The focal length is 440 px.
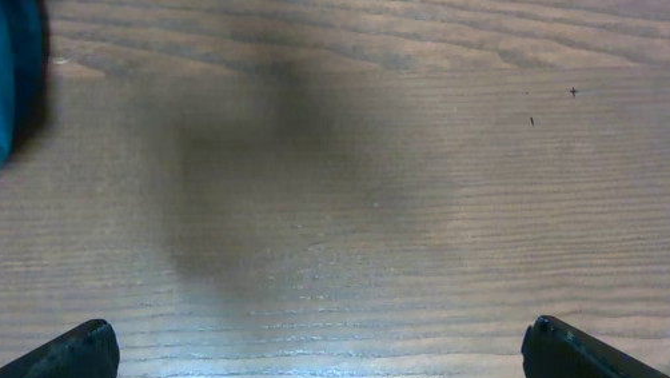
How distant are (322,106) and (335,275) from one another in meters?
0.10

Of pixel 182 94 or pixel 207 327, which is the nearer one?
pixel 207 327

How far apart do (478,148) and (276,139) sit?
12.3 cm

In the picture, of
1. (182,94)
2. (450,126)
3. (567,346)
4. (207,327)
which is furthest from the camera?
(450,126)

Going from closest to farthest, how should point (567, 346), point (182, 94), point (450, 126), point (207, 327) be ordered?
point (567, 346) → point (207, 327) → point (182, 94) → point (450, 126)

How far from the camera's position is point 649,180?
283 mm

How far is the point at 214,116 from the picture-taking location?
0.24 metres

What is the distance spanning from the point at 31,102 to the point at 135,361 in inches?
5.89

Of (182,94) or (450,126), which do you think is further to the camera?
(450,126)

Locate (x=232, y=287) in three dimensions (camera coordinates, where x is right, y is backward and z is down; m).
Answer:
(-0.054, -0.230, 0.053)

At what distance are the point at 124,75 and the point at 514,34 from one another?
9.61 inches

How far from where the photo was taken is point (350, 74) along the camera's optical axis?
0.26 m

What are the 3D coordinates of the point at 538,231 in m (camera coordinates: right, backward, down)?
(0.123, -0.264, 0.026)

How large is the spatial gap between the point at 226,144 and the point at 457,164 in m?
0.14

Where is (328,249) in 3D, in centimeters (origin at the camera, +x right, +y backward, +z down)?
(-0.3, -24.2, 3.3)

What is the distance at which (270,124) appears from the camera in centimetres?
24.9

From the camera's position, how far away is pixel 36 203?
221mm

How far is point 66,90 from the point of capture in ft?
0.77

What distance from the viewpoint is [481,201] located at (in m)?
0.26

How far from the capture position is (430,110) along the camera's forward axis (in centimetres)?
26.7

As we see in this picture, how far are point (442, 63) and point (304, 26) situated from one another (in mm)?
89

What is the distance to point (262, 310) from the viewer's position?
230 millimetres

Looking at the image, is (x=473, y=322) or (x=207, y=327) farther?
(x=473, y=322)
